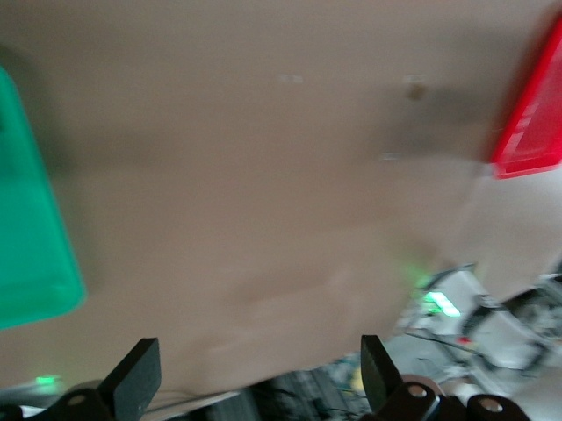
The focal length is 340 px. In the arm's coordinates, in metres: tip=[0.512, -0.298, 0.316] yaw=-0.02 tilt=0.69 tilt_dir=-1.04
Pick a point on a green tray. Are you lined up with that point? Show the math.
Green tray: at (41, 287)
Going straight down, the gripper lands at: (162, 113)
Gap right in the image ~ -0.206 m
Gap up in the image ~ -0.197 m
Image right, in the arm's axes = (cos(yaw), sin(yaw)) = (cos(-0.02), sin(-0.02)) = (1.000, -0.020)
Image up, in the arm's axes = (-sin(yaw), cos(yaw)) = (0.020, 1.000)
Move = gap right * image right + gap up * image up = -0.206 * (1.000, -0.020) + (-0.197) * (0.020, 1.000) = (-0.210, -0.193) m
Goal = tip + move = (0.512, -0.298) + (-0.210, -0.193) = (0.302, -0.491) m
Distance to move = sqrt((-0.210)**2 + (-0.193)**2) = 0.285 m
Lined up (within 0.02 m)? 0.285 >= 0.02, so no
